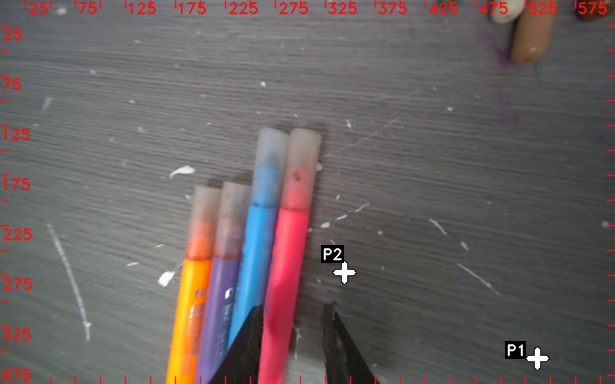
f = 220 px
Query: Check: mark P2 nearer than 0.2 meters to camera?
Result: Yes.
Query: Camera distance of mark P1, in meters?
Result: 0.093
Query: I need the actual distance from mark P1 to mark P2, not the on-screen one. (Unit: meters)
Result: 0.087
